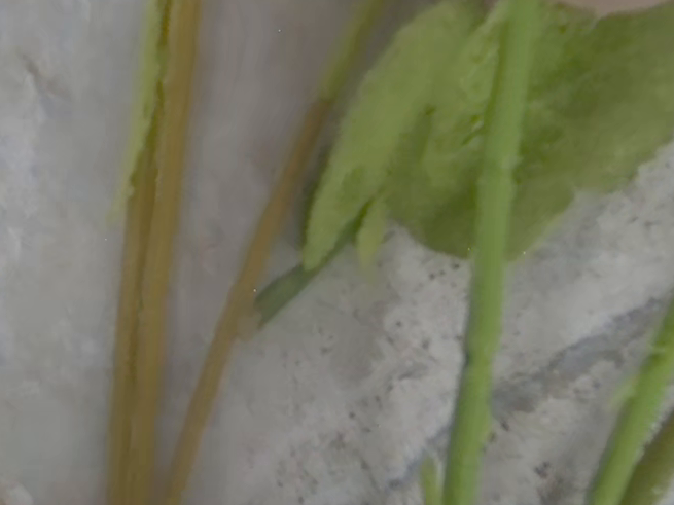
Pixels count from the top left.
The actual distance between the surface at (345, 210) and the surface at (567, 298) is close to 41 millimeters.
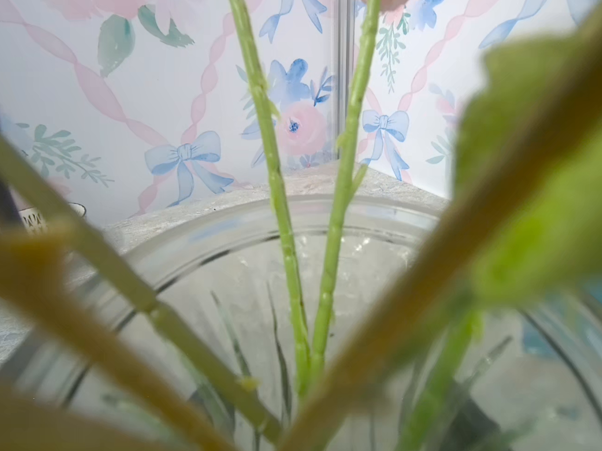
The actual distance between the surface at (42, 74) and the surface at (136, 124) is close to 129 millimeters.
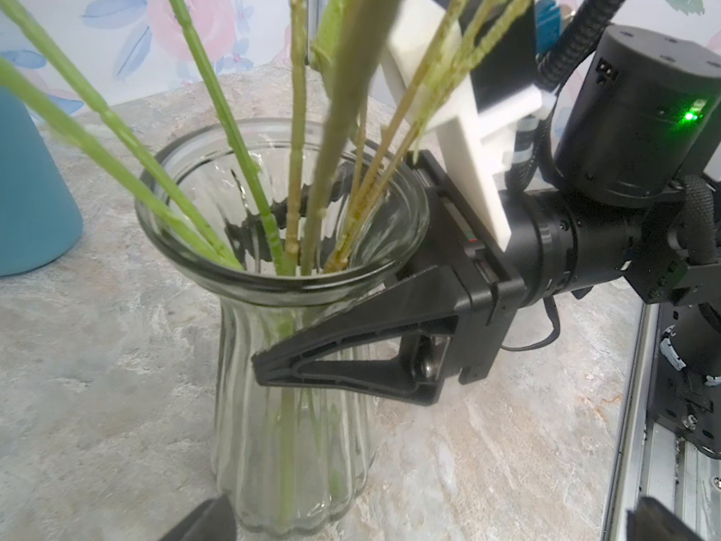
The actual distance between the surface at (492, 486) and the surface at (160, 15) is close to 706 millimeters.
